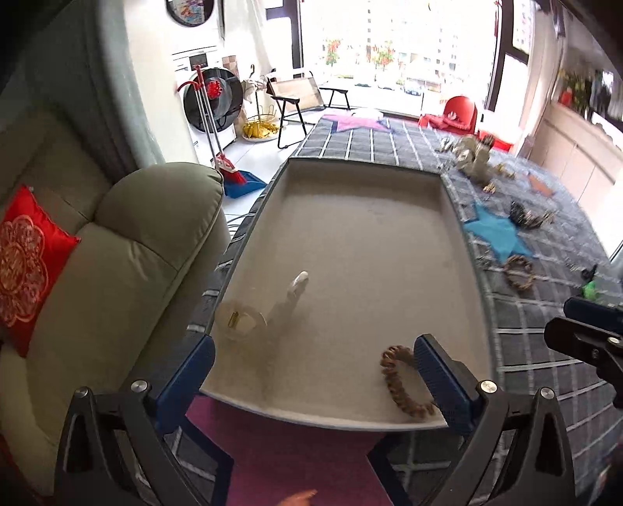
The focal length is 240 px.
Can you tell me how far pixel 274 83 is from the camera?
1.27 meters

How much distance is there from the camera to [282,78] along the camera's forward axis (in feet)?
4.44

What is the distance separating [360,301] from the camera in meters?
0.20

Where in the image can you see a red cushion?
[27, 269]

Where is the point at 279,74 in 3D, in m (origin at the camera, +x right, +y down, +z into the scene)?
(-0.249, -1.382, 1.321)

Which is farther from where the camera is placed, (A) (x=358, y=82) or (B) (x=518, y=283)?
(A) (x=358, y=82)

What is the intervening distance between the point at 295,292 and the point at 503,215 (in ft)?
1.09

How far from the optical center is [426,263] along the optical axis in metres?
0.23

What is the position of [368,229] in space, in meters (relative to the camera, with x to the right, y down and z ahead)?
(0.059, -0.040, 0.255)

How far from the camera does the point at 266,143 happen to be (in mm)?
1733

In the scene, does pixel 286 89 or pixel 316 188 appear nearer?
pixel 316 188

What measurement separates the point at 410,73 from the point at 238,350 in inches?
91.32

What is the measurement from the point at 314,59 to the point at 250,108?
727 millimetres

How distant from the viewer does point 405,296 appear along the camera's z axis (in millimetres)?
202

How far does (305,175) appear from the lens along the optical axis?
1.022 feet

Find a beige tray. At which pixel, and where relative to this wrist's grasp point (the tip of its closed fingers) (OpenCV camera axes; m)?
(362, 241), offset (0.050, -0.060, 0.114)

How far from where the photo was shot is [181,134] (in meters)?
0.85

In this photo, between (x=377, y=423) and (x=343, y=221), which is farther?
(x=343, y=221)

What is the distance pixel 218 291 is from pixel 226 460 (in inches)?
6.05

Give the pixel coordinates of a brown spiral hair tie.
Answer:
(403, 385)
